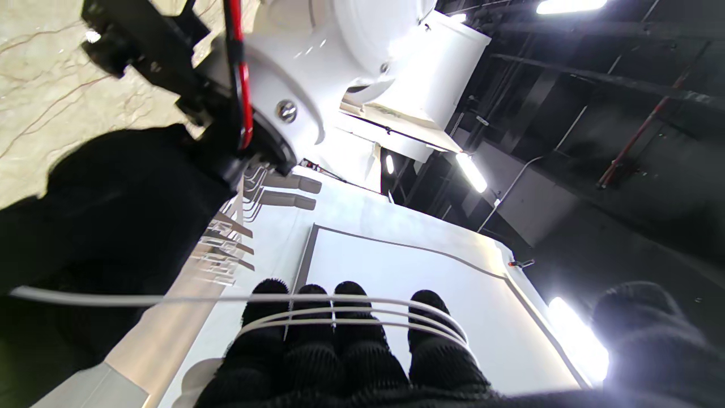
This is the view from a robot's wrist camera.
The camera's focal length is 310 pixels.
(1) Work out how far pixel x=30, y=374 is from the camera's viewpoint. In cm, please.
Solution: The camera is 10.6 cm from pixel x=30, y=374.
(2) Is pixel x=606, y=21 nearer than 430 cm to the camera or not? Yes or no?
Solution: yes
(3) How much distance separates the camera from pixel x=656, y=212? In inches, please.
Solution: It's about 98.5 in away.
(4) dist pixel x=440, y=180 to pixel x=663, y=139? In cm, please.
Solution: 279.6 cm
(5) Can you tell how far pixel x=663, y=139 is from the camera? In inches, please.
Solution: 101.7 in from the camera.
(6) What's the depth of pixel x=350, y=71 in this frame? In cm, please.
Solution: 17.3 cm, roughly.
